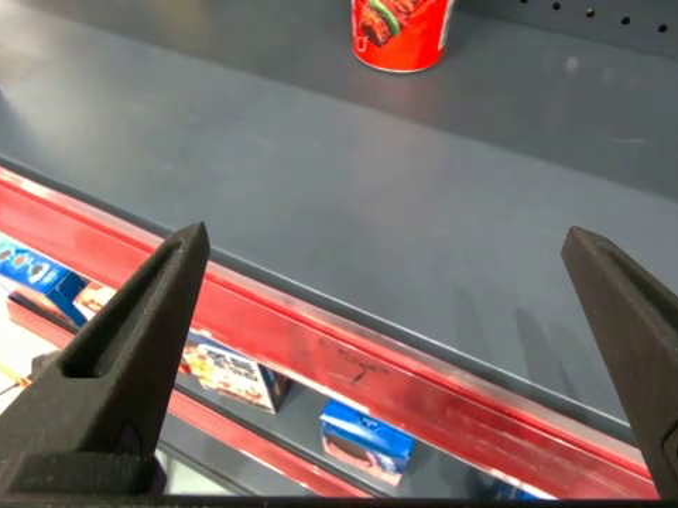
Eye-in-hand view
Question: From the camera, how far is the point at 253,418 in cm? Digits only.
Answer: 51.6

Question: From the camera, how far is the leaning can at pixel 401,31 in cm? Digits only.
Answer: 26.9

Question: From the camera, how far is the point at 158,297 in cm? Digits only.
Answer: 9.1

